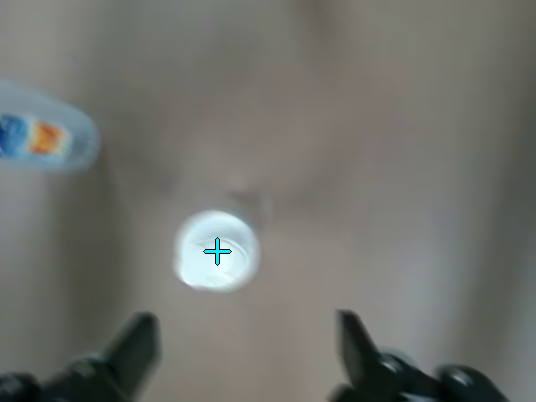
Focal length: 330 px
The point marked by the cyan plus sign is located 7.1 centimetres from the end effector's fingertips.
